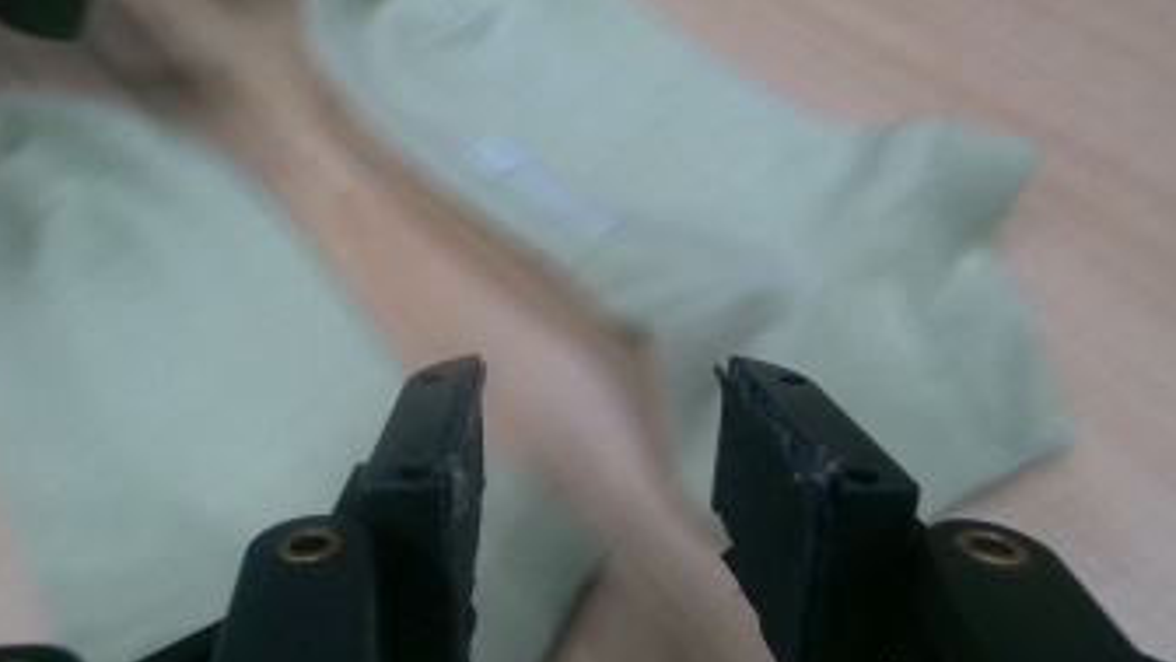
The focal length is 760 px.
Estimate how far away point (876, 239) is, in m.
0.162
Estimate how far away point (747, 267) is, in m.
0.162
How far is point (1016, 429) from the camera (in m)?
0.142
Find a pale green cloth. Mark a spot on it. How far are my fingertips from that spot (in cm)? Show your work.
Where the fingertips would meet: at (587, 432), depth ≈ 11.2 cm
Pale green cloth: at (768, 229), depth ≈ 16.5 cm
Ahead = object depth − fingertip depth = 16.5 − 11.2 = 5.3 cm
Right of the fingertips ≈ 4.4 cm
Down from the fingertips ≈ -4.1 cm
Total distance = √(ahead² + right² + down²) = √(5.3² + 4.4² + (-4.1)²) = 8.0 cm
